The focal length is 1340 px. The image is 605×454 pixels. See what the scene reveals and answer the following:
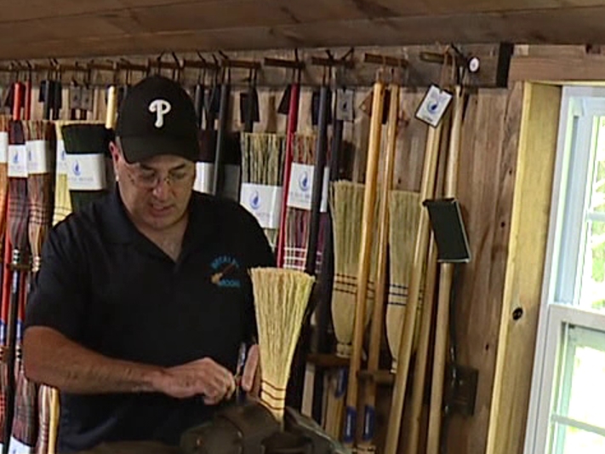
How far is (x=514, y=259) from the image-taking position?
2923 mm

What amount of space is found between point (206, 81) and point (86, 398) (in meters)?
1.40

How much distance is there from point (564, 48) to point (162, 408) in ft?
3.52

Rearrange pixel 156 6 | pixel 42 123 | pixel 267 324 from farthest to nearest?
pixel 42 123
pixel 156 6
pixel 267 324

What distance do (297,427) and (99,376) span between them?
47 cm

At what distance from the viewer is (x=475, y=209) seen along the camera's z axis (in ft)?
9.77

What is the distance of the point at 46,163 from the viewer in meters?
4.48

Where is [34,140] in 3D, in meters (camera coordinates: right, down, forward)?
(-0.90, -0.29, 4.50)

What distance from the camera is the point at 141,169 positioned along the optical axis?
8.64 ft

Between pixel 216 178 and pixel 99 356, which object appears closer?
pixel 99 356

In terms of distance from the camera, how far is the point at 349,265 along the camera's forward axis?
125 inches

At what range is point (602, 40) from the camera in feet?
8.83

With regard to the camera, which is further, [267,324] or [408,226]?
[408,226]

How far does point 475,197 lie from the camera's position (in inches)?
117

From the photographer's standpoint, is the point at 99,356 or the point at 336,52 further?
the point at 336,52

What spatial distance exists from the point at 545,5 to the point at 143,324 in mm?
978

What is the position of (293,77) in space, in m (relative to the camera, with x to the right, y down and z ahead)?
(-0.03, -0.38, 3.48)

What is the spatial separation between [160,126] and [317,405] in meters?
1.01

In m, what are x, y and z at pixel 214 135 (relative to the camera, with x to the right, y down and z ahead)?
(-0.24, -0.25, 3.72)

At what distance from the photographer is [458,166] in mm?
3023

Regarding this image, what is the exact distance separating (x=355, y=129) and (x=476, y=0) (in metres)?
0.65

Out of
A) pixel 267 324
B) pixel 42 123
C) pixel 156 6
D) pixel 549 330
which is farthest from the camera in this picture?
pixel 42 123

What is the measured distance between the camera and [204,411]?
2613 mm
